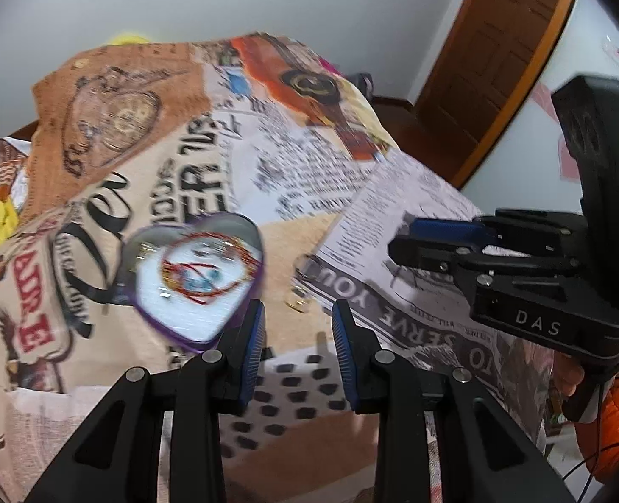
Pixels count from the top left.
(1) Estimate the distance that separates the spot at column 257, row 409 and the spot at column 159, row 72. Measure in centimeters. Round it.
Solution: Around 57 centimetres.
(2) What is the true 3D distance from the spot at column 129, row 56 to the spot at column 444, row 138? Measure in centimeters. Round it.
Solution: Around 198 centimetres.
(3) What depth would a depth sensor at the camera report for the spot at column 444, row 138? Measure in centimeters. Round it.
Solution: Around 165 centimetres.
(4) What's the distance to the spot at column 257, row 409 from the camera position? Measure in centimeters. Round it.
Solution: Around 13 centimetres.
